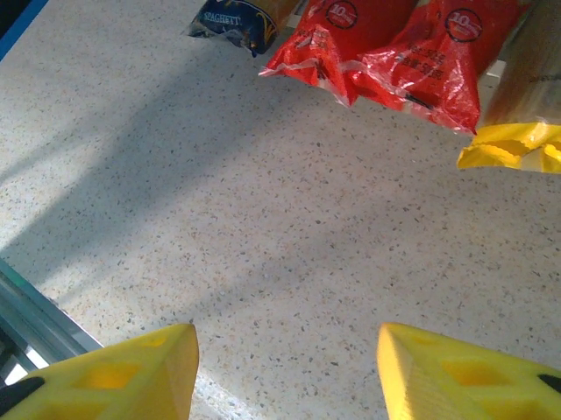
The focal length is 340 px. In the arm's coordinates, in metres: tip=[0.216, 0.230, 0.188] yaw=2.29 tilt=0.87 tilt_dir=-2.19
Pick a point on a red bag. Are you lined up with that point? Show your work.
Red bag: at (337, 30)
Where the gripper would land if lowered vertically: (350, 346)
Error right in the image ≈ 0.018 m, ignoring height (the point only appears left of the landing spot because of the viewpoint)
Error up in the image ≈ 0.186 m
Image right, in the arm's axes = (cos(yaw), sin(yaw)) = (cos(2.29), sin(2.29)) = (-0.659, 0.752)
Image up, in the arm's axes = (-sin(yaw), cos(yaw)) = (-0.752, -0.659)
Move = error right × image right + error up × image up = 0.018 × (-0.659, 0.752) + 0.186 × (-0.752, -0.659) = (-0.152, -0.109) m
Target = tip + move = (0.216, 0.230) + (-0.152, -0.109) = (0.064, 0.121) m
Distance to move = √((-0.152)² + (-0.109)²) = 0.187 m
Lined up (within 0.02 m)? 0.187 ≥ 0.02, so no
